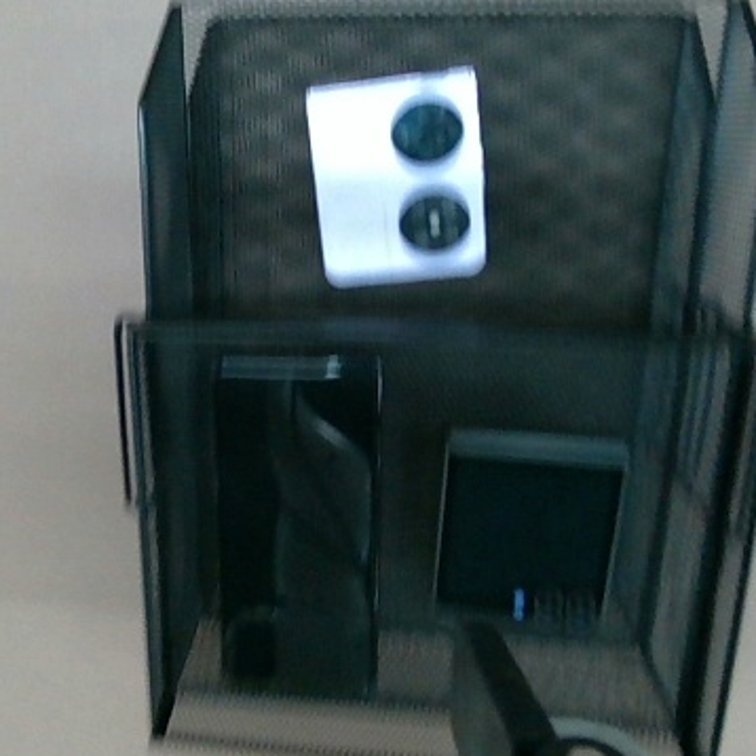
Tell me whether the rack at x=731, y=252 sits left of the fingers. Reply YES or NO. NO
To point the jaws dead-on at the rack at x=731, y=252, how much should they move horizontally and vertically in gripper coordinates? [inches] 7.9 inches right / 3.0 inches up
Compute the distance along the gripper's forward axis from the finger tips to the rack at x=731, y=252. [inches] 6.9 inches
